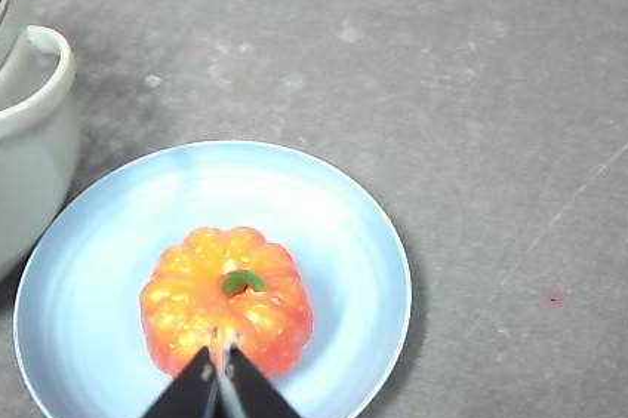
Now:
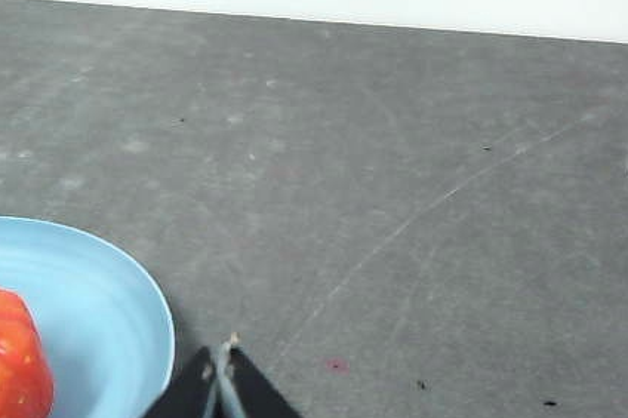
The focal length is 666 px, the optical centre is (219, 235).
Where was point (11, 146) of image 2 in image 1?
[231, 37]
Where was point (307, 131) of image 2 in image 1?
[533, 7]
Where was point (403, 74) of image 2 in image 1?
out of view
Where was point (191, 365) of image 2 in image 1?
on the gripper
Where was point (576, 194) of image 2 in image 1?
out of view
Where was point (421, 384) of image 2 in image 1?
out of view
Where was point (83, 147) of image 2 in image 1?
[299, 37]
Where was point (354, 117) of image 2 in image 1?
out of view
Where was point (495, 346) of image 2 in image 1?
out of view
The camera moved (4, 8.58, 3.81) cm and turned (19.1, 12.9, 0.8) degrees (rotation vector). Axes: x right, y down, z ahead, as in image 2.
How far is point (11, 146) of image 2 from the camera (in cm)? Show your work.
Same point in image 1: (231, 37)
Lens distortion: small
With the camera's turn undone = (231, 37) rotated by (-19.1, -12.9, -0.8) degrees = (79, 265)
Disparity in y = 265 - 146 = 119 px
Pixels from centre = 265 - 235 = 30 px
Depth = (focal length × move down - pixels from centre × move ahead) / disparity = (666 × 8.58 - 30 × 3.81) / 119 = (5714.28 - 114.3) / 119 = 5599.98 / 119 = 47.1 cm
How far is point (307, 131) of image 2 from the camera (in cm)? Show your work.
Same point in image 1: (533, 7)
Lens distortion: small
With the camera's turn undone = (533, 7) rotated by (-19.1, -12.9, -0.8) degrees = (351, 243)
Disparity in y = 243 - 131 = 112 px
Pixels from centre = 243 - 235 = 8 px
Depth = (focal length × move down - pixels from centre × move ahead) / disparity = (666 × 8.58 - 8 × 3.81) / 112 = (5714.28 - 30.48) / 112 = 5683.8 / 112 = 50.7 cm
